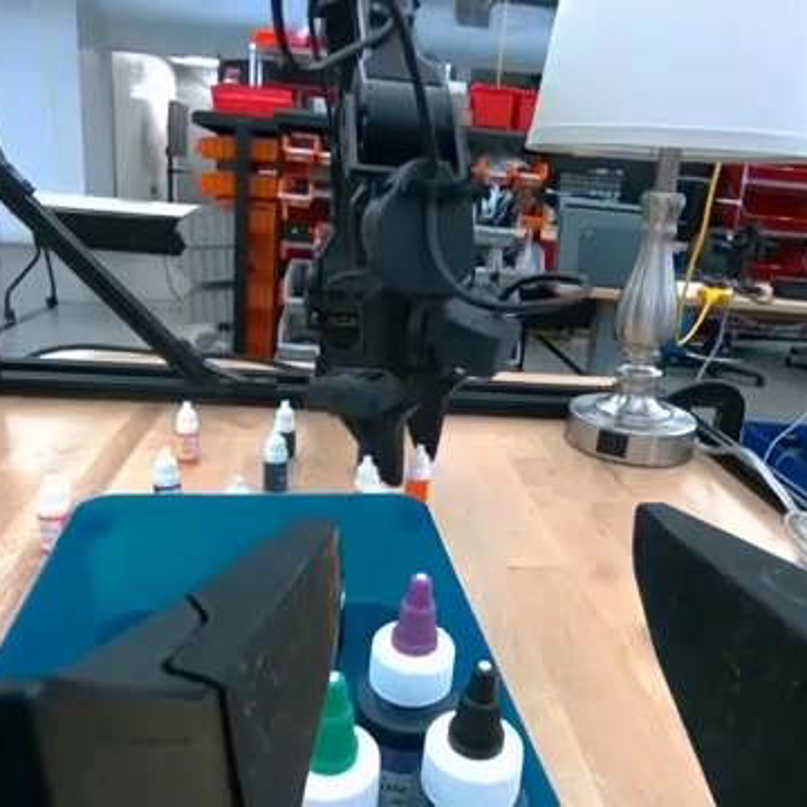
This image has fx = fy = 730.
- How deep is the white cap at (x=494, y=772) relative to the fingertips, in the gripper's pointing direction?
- 5.0 cm
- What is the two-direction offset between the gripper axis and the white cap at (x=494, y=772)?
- Right: 1.0 cm and down: 10.3 cm
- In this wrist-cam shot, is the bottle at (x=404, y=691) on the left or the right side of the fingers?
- Left
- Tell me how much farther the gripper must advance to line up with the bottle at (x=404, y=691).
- 8.6 cm
